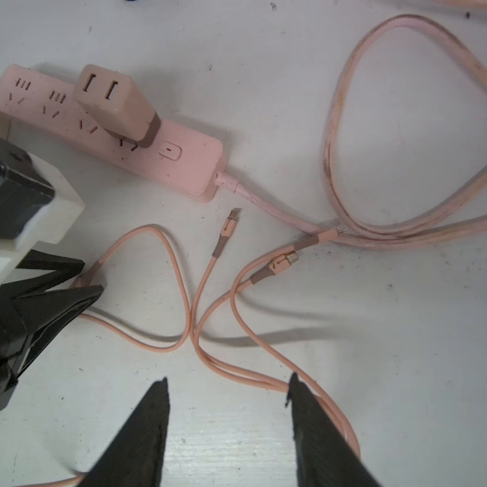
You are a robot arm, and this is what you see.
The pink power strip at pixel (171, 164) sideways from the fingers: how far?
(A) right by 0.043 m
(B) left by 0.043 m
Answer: B
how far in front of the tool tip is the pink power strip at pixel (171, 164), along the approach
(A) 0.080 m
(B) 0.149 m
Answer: B
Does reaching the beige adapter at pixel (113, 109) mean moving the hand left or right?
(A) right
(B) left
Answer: B
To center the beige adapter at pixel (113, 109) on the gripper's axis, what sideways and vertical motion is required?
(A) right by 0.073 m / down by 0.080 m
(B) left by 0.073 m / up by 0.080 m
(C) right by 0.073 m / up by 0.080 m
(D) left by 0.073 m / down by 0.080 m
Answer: B
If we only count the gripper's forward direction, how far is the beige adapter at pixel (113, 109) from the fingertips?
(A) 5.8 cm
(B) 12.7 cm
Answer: B
